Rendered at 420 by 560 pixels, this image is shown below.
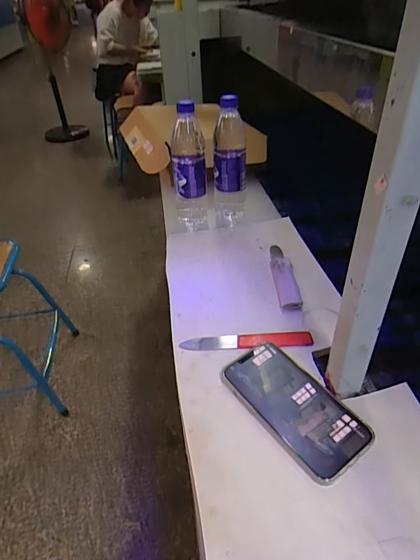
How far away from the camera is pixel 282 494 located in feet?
1.15

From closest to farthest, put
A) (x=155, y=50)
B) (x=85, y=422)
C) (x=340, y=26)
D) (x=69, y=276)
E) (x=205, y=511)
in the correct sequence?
(x=205, y=511) < (x=340, y=26) < (x=85, y=422) < (x=69, y=276) < (x=155, y=50)

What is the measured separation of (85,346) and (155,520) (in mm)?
678

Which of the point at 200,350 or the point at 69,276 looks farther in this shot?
the point at 69,276

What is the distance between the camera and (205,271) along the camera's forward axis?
1.998 feet

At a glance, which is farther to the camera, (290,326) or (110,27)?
(110,27)

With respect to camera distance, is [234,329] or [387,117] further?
[234,329]

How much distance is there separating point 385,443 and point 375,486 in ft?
0.15

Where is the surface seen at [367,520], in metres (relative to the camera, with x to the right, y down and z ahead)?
(0.137, 0.209, 0.333)

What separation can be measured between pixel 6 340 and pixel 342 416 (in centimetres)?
97.1

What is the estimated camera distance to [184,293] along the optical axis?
57.4 centimetres

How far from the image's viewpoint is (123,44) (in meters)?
2.26

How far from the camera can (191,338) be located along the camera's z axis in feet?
1.65

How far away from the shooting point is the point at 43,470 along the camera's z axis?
1.10 meters

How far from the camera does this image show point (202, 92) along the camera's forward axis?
5.089 feet

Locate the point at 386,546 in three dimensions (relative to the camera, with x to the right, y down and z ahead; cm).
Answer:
(14.6, 22.1, 31.7)

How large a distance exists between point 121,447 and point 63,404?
250 mm

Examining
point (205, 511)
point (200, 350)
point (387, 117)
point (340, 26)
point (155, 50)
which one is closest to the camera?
point (387, 117)

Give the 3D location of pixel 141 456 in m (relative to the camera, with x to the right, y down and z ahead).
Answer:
(-0.201, 0.523, 1.133)

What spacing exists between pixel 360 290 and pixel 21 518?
1.11 metres

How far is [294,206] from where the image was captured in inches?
35.34

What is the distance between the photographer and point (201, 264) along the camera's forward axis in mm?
627

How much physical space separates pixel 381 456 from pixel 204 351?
22.4cm
